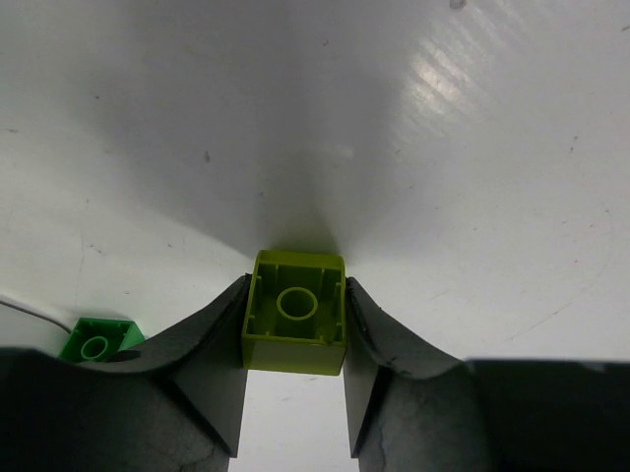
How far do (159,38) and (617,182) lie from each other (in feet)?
0.466

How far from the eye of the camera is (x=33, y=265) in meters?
0.176

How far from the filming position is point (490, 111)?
10.7 cm

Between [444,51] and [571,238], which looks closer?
[444,51]

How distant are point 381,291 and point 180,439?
11.5 cm

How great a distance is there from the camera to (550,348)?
0.631 feet

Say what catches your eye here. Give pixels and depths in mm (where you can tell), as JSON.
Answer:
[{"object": "small green brick", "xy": [94, 344], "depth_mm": 200}, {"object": "yellow-green brick", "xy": [293, 315]}]

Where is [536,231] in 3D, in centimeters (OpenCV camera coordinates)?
(8.0, -0.2, 13.7)

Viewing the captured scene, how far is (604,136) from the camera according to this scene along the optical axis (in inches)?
4.31

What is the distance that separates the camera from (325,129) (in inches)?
4.53

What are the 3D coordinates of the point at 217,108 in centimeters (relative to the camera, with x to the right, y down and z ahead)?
(-2.8, -3.8, 11.3)

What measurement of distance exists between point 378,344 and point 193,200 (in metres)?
0.089

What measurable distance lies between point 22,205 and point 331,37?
134mm

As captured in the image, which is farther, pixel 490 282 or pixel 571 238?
pixel 490 282

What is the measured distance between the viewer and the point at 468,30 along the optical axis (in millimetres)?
93

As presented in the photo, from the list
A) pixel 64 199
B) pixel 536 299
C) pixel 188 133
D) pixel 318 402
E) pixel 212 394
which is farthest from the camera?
pixel 318 402

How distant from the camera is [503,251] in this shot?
14.6 cm

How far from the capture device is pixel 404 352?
0.254 ft
